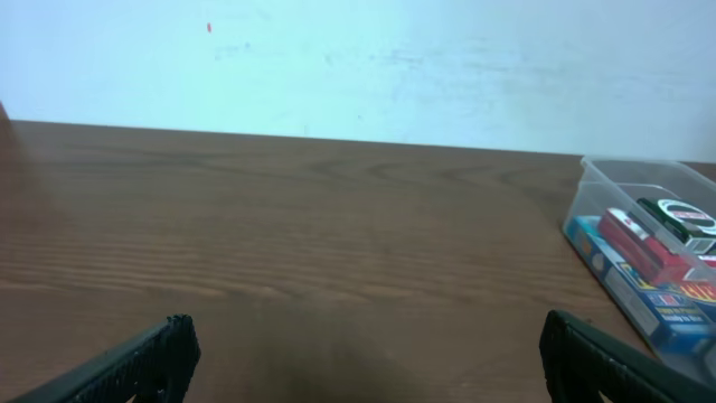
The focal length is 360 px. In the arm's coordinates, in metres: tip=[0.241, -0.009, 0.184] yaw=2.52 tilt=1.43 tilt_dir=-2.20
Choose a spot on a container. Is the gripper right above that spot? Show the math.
Container: pixel (652, 266)
Where the gripper would land: below the image
Offset right in the image ≈ 0.285 m
Offset up in the image ≈ 0.184 m
Image right, in the arm's axes = (cos(yaw), sin(yaw)) = (cos(2.52), sin(2.52)) = (-0.813, 0.582)
Image up, in the arm's axes = (-sin(yaw), cos(yaw)) = (-0.582, -0.813)
Move = offset right · image right + offset up · image up = 0.285 · (-0.813, 0.582) + 0.184 · (-0.582, -0.813) = (-0.339, 0.016) m
New position = tip + move = (0.241, -0.009) + (-0.339, 0.016) = (-0.098, 0.007) m
Distance to move = √((-0.339)² + 0.016²) = 0.339 m
Lined up (within 0.02 m)? 0.339 ≥ 0.02, so no
